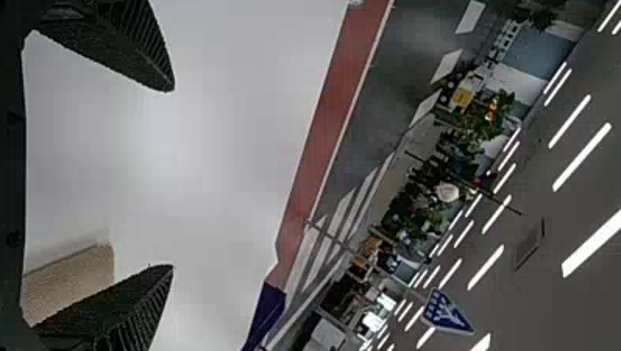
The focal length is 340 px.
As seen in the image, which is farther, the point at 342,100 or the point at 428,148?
the point at 428,148

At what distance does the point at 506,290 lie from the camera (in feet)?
16.843

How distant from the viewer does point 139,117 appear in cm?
27.3

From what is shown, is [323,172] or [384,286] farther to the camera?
[384,286]

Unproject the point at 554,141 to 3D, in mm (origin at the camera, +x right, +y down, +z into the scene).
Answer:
(5273, -742, 7254)

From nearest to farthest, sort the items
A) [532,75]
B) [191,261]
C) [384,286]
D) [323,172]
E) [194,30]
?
[194,30] → [191,261] → [323,172] → [384,286] → [532,75]

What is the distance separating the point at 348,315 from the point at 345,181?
6273mm

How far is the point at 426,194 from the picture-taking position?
9.694 meters

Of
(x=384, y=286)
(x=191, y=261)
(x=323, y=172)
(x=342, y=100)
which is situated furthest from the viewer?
(x=384, y=286)

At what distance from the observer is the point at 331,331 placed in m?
8.618

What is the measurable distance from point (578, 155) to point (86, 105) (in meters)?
7.037

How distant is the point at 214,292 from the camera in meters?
0.589

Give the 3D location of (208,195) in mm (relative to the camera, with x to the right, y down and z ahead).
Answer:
(-126, 25, 417)

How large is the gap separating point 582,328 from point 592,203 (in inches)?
73.30

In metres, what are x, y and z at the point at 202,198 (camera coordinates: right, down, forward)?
(-0.131, 0.028, 0.408)

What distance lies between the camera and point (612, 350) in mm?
2601

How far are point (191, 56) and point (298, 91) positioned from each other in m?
0.210

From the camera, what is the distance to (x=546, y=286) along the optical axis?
4079mm

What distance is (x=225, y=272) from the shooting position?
584mm

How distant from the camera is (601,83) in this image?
664.4cm

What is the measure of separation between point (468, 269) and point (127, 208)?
854.6cm

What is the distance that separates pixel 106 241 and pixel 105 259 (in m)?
0.018

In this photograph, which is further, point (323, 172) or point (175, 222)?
point (323, 172)
